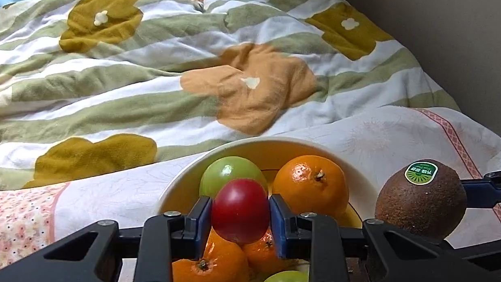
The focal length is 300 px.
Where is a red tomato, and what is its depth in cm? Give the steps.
Pixel: (240, 214)
Edges: (240, 179), (240, 243)
Size in pixels = 243 - 179 = 64 px
Physical size: about 3.1 cm
Distance = focal length * physical size / size in pixels = 300 * 3.1 / 64 = 14.5 cm
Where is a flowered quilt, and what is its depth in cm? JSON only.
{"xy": [125, 75], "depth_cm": 63.4}
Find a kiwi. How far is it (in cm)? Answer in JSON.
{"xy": [430, 205], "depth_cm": 13.2}
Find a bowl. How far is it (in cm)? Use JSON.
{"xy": [269, 152], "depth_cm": 26.9}
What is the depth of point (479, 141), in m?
0.303
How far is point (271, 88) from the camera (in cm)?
61.0
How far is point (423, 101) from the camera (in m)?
0.566
